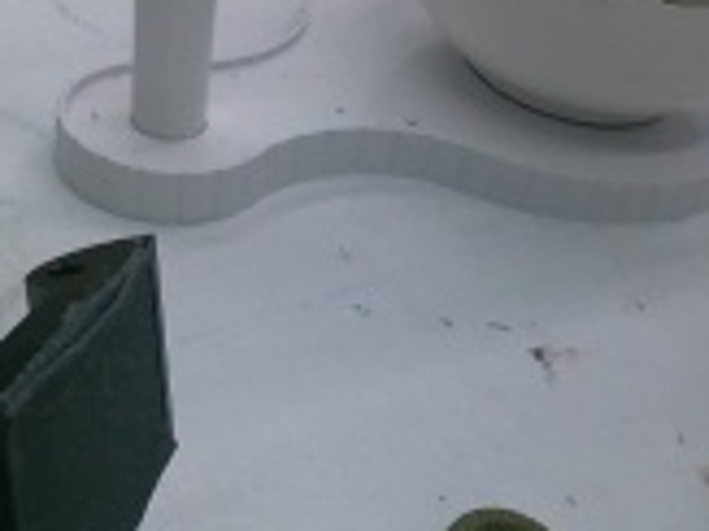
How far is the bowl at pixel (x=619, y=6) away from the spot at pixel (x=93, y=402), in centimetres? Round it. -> Approx. 20 centimeters
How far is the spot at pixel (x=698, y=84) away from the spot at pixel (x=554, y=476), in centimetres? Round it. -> Approx. 13 centimeters
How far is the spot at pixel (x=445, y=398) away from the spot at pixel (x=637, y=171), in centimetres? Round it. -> Approx. 11 centimeters
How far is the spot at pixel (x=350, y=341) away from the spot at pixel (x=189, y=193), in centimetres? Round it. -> Approx. 6 centimeters
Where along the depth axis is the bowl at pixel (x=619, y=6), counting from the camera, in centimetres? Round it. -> Approx. 25 centimeters
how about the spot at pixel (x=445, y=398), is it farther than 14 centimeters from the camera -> Yep
